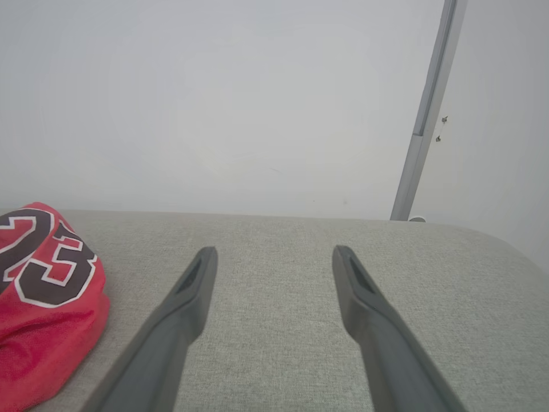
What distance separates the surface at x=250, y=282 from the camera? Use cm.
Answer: 28.2 cm
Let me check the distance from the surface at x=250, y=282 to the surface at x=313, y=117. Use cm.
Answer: 34.9 cm
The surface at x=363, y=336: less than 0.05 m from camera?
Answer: no
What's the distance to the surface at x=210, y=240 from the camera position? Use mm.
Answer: 349 mm
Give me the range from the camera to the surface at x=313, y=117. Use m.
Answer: 0.519 m
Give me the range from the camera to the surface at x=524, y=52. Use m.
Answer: 0.524 m
